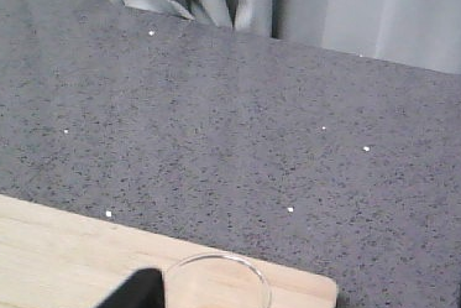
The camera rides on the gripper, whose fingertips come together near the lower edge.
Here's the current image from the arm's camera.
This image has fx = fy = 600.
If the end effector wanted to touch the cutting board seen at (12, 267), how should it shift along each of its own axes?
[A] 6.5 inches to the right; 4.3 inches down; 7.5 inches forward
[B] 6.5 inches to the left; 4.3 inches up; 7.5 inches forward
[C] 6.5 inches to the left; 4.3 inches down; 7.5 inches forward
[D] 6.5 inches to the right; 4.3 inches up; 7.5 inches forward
C
